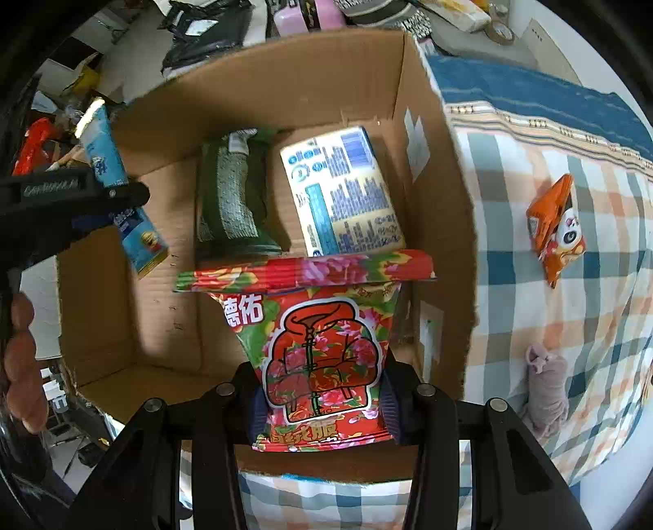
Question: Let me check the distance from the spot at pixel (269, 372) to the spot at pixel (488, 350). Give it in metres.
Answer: That's roughly 0.189 metres.

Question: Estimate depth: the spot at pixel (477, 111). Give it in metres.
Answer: Around 0.169 metres.

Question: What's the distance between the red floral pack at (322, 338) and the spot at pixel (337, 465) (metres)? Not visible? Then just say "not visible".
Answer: Roughly 0.080 metres.

